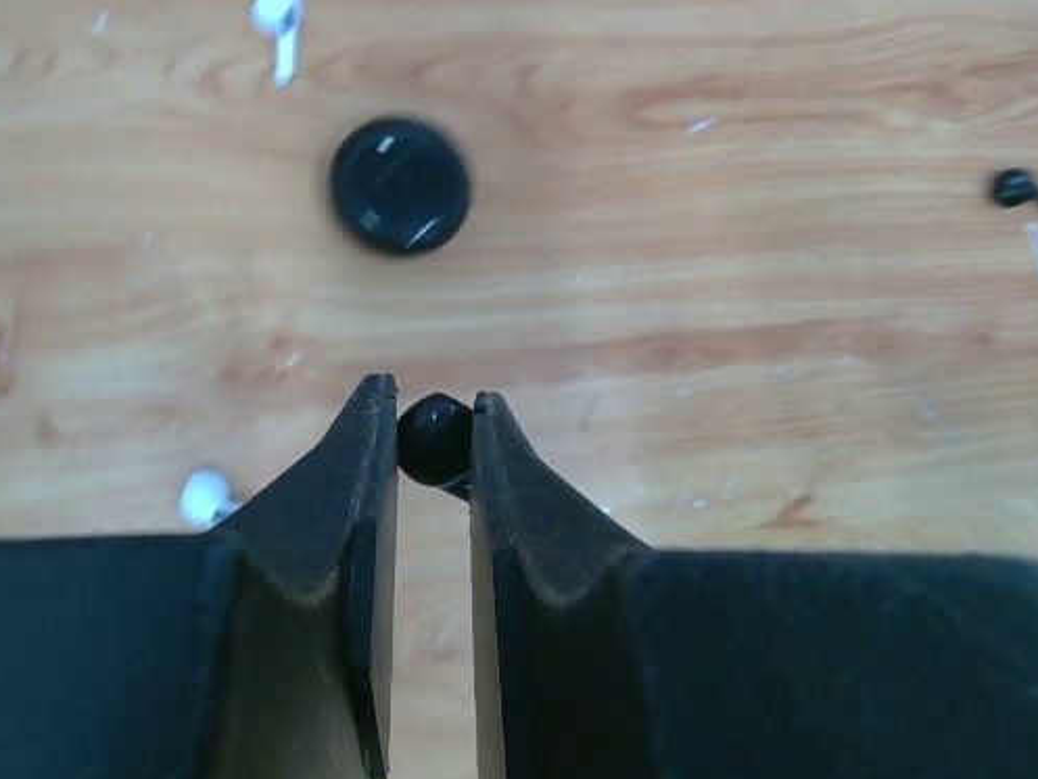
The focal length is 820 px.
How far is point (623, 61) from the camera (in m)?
0.313
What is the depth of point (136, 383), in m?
0.266
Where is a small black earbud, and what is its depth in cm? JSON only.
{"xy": [435, 437], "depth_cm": 14.4}
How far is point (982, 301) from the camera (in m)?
0.324
